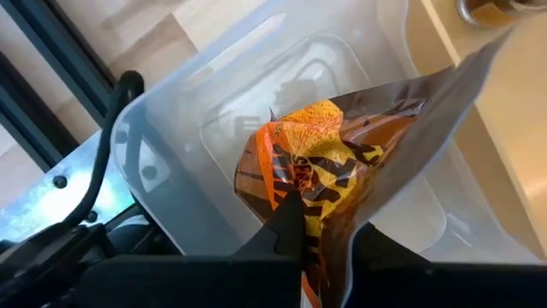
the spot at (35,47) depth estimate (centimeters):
17
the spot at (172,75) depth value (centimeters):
19
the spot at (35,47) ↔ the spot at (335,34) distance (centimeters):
19
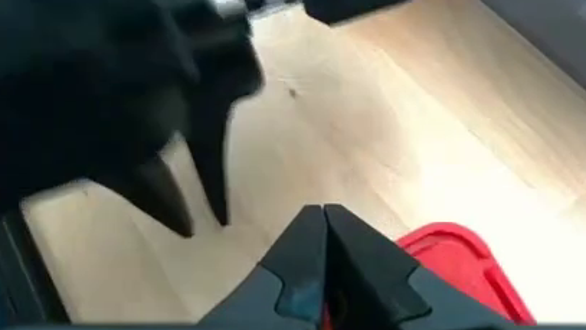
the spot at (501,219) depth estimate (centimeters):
19
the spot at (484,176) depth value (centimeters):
20
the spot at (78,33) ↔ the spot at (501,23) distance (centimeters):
20
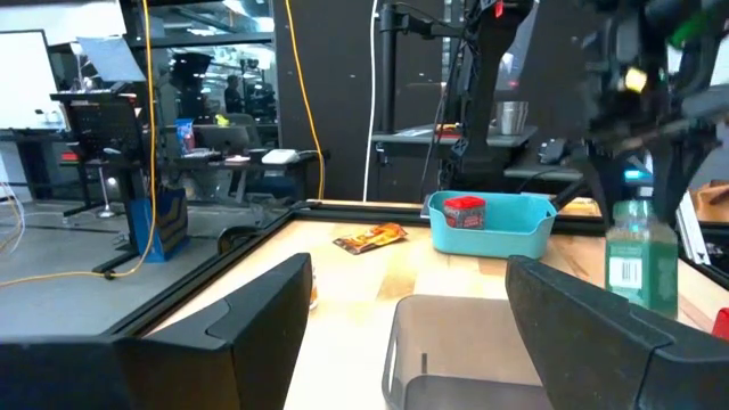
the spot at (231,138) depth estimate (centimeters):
260
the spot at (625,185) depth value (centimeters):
36
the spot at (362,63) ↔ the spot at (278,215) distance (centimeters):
199
